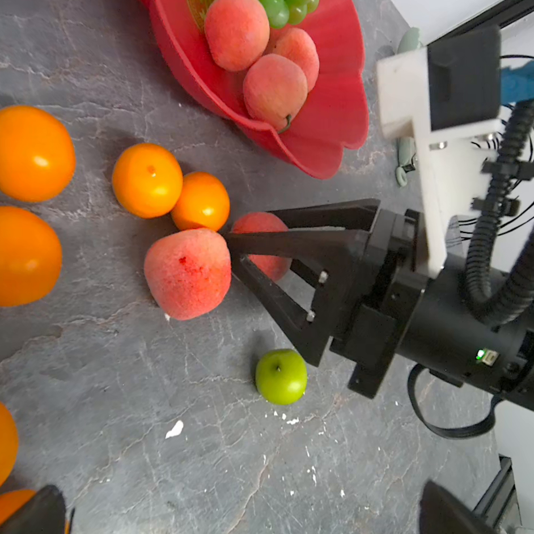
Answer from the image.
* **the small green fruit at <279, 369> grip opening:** 31mm
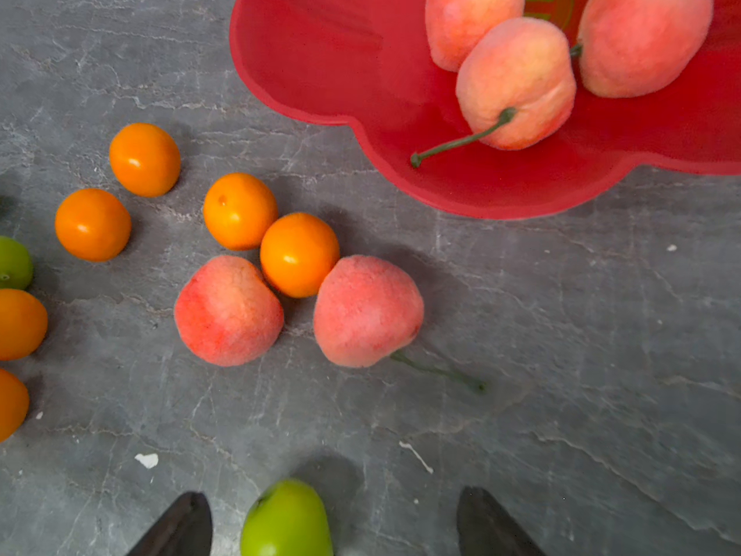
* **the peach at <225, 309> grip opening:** 38mm
